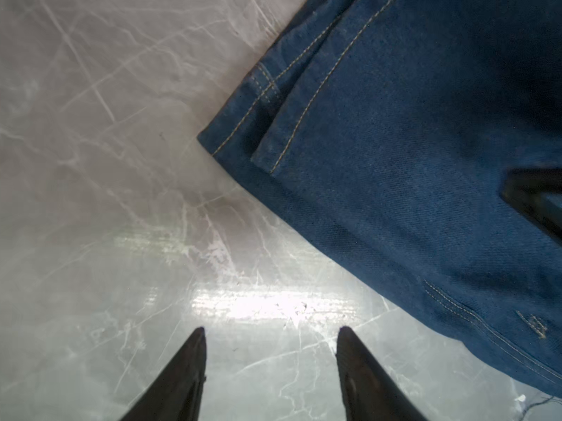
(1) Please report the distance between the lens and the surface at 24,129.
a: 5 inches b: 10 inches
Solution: a
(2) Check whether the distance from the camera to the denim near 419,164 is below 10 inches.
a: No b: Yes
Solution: b
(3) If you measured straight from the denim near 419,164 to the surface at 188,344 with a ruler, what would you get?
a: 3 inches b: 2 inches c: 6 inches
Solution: c
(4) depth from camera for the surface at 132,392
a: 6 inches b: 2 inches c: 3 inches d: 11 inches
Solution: a
